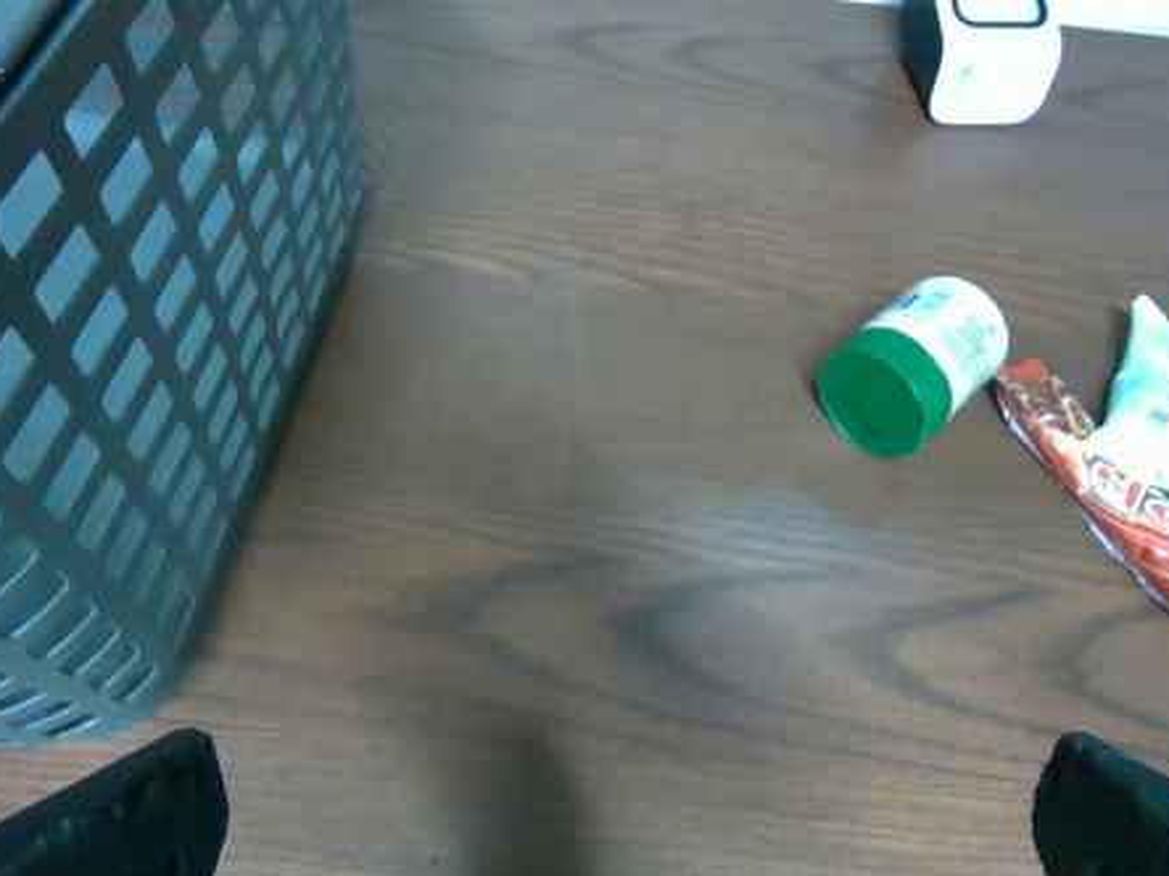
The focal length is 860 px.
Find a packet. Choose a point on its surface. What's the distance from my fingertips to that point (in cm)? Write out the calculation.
Where the fingertips would meet: at (613, 781), depth ≈ 9.5 cm
Packet: at (1141, 523), depth ≈ 43.8 cm
Forward = object depth - fingertip depth = 43.8 - 9.5 = 34.3 cm
Right of the fingertips ≈ 26.8 cm
Down from the fingertips ≈ -1.0 cm
Total distance = √(forward² + right² + down²) = √(34.3² + 26.8² + (-1.0)²) = 43.5 cm
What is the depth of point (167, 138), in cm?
26.8
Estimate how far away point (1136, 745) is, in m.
0.400
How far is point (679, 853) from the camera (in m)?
0.359
